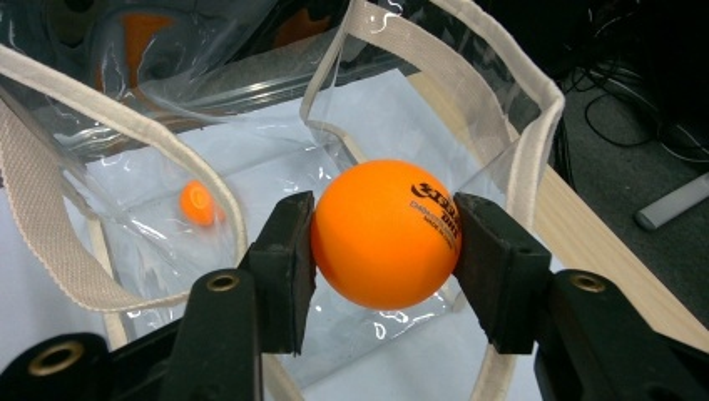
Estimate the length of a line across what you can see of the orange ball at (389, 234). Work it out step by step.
Real size ≈ 3.6 cm
Endpoints: (311, 234), (460, 234)
Apparent size = 460 − 311 = 149 px
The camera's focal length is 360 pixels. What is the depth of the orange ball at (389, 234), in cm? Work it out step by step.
Depth = focal length × real size / apparent size = 360 × 3.6 / 149 = 8.7 cm
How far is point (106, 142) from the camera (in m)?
0.333
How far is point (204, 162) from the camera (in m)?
0.133
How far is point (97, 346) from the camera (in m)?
0.058
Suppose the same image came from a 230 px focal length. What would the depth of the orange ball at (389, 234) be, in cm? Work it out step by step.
Depth = focal length × real size / apparent size = 230 × 3.6 / 149 = 5.6 cm
